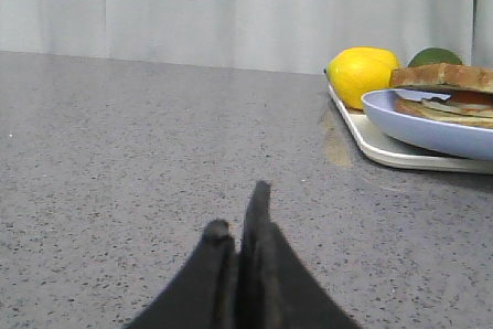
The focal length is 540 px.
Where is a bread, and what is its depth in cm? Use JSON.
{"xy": [435, 77], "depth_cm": 46.6}
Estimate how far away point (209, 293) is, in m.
0.09
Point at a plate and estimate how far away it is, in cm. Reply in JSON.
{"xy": [453, 139], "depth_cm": 40.9}
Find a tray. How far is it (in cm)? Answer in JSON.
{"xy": [390, 152], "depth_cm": 47.7}
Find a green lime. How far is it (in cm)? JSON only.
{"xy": [425, 55], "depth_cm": 63.7}
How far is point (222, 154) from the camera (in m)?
0.46
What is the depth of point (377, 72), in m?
0.58
